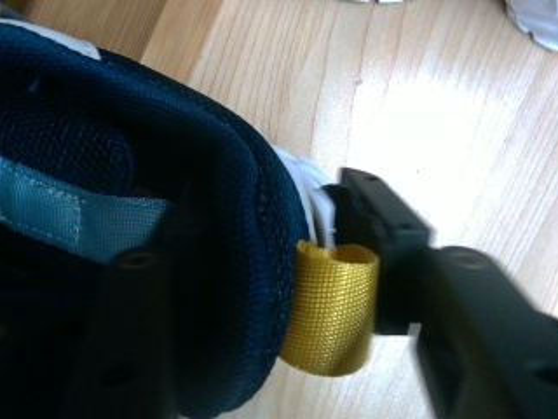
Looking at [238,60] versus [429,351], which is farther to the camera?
[238,60]

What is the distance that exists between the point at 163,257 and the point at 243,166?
3.1cm

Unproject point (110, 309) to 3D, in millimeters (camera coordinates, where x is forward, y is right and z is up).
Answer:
(61, -28, -17)

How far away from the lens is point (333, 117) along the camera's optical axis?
174 millimetres

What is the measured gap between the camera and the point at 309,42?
0.566 ft

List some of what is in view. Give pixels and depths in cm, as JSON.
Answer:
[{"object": "shoe", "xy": [18, 131], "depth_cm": 9.8}]

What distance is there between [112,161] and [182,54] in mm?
83

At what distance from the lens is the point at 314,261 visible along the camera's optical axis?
0.084 metres

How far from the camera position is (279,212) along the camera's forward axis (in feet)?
0.300

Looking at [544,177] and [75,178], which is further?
[544,177]

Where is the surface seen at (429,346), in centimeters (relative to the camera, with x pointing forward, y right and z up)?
(7.7, 3.0, -2.7)

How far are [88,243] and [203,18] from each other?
11.6cm

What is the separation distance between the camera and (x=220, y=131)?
10.0cm

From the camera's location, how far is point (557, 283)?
7.15 inches

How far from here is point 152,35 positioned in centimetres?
16.3

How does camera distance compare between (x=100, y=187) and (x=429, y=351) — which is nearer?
(x=429, y=351)

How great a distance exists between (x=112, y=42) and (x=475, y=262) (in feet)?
0.539

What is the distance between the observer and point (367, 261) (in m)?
0.084
